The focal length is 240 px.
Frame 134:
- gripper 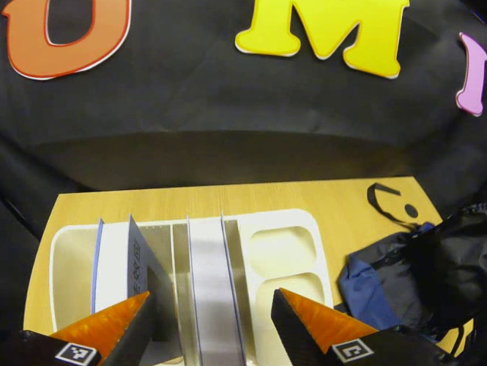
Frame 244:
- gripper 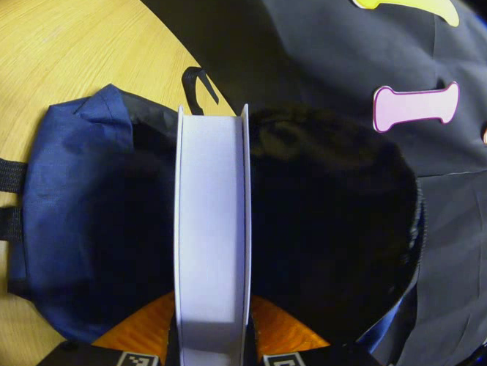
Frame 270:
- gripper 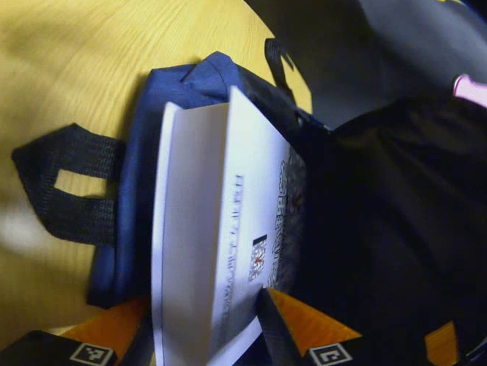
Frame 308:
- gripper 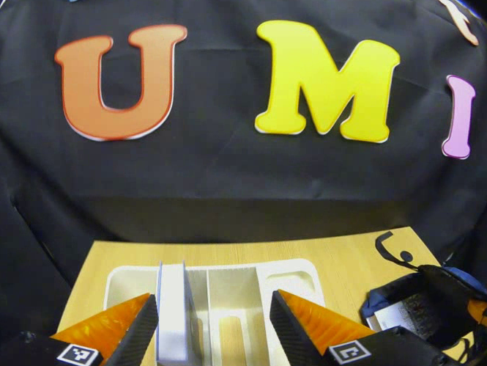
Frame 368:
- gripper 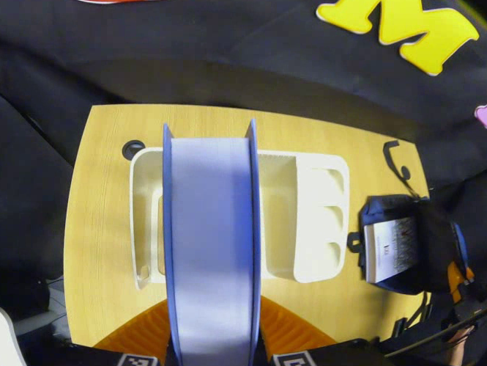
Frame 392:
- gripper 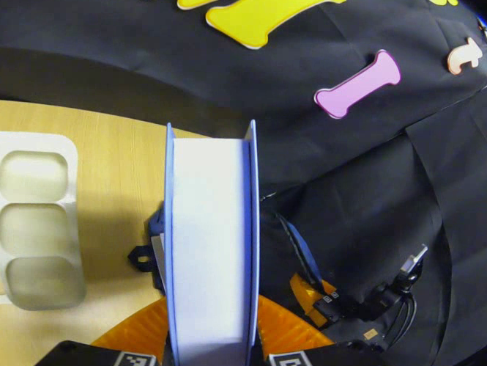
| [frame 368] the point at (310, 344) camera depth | 0.077 m |
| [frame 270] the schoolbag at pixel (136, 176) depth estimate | 0.113 m |
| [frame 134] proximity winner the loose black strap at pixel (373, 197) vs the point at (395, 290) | the point at (395, 290) |
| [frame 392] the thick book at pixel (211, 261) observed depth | 0.098 m |
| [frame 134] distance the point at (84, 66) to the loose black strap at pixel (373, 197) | 0.749 m |
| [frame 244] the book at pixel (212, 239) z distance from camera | 0.113 m |
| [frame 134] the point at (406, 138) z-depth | 0.514 m |
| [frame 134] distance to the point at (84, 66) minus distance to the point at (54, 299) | 0.130 m |
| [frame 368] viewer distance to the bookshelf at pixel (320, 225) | 0.339 m |
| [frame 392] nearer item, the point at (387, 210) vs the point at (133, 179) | the point at (133, 179) |
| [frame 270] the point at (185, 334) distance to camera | 0.087 m |
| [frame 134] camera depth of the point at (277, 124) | 0.488 m |
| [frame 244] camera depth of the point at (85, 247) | 0.141 m |
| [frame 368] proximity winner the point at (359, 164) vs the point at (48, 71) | the point at (48, 71) |
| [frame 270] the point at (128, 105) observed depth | 0.123 m |
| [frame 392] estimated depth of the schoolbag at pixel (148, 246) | 0.428 m |
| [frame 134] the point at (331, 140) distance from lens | 0.519 m |
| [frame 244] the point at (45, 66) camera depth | 0.121 m |
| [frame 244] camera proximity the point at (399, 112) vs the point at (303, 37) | the point at (303, 37) |
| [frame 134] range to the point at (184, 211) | 0.466 m |
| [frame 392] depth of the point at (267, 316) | 0.107 m |
